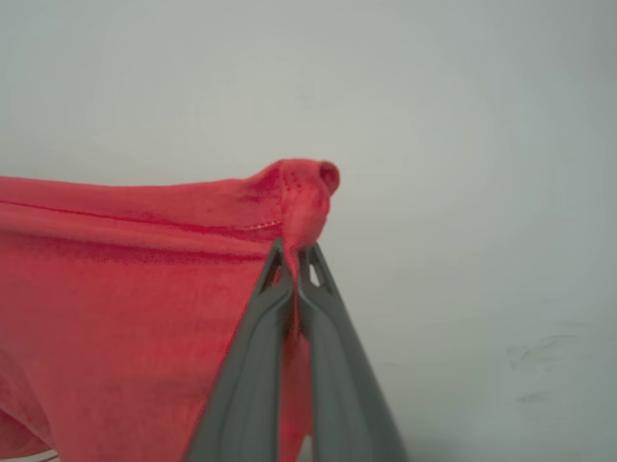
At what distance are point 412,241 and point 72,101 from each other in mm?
487

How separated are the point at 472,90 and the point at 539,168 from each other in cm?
12.5

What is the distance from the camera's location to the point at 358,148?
1.304ft

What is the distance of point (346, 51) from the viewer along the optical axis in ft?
1.19

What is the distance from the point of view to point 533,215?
0.40 meters

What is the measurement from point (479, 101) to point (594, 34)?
133mm

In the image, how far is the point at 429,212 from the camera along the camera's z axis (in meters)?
0.42

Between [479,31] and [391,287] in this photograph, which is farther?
[391,287]

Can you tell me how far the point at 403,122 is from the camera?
0.38 m

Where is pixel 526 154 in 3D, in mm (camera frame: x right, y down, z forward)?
(259, -91, 380)

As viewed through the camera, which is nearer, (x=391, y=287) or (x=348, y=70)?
(x=348, y=70)

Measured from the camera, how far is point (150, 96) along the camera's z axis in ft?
1.26

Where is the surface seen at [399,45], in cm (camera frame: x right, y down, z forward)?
(10.3, -21.2, 35.8)

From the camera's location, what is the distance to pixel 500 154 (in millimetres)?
383

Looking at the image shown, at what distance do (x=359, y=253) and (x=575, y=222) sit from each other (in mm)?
269

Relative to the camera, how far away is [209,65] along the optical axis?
14.65 inches

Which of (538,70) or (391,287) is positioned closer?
(538,70)

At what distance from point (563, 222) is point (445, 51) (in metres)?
0.26

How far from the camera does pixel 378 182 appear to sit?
410 mm

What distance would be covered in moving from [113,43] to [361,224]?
38.7 cm

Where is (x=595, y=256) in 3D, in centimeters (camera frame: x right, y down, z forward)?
(36.7, 3.3, 40.8)
